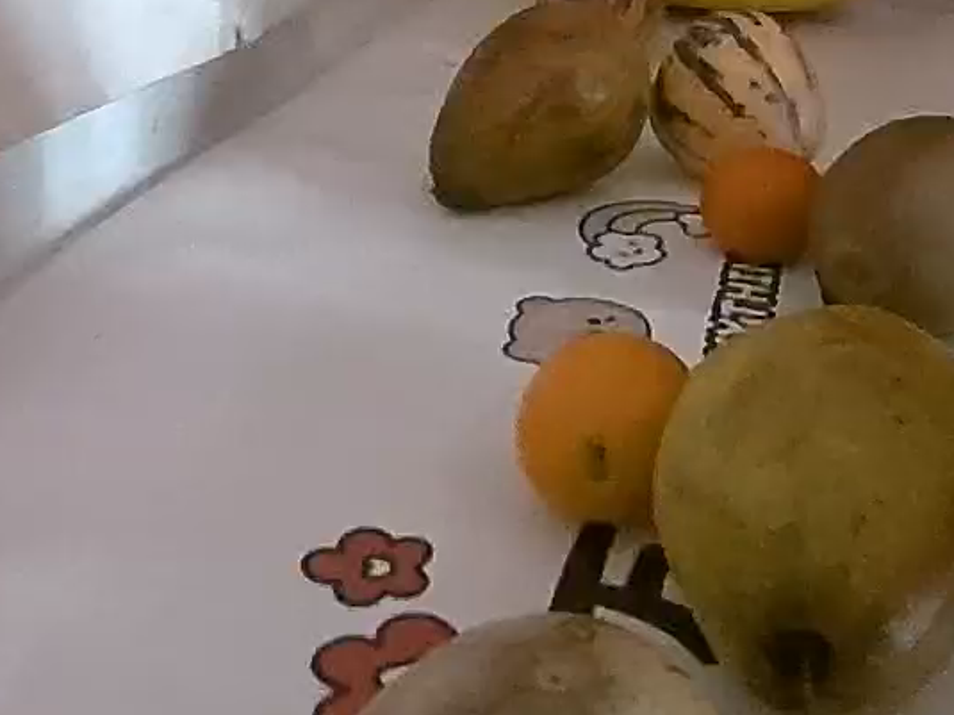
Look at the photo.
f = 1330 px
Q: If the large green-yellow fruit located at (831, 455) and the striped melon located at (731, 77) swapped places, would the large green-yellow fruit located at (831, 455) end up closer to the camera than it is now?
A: no
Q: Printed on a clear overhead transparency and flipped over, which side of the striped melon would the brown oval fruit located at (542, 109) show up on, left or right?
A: right
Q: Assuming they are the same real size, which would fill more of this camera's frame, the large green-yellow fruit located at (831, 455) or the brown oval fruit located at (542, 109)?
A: the large green-yellow fruit
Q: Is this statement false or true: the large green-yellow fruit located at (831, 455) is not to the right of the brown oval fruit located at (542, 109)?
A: false
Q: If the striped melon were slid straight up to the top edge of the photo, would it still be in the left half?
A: no
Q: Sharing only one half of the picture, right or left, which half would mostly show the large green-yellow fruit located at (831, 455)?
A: right
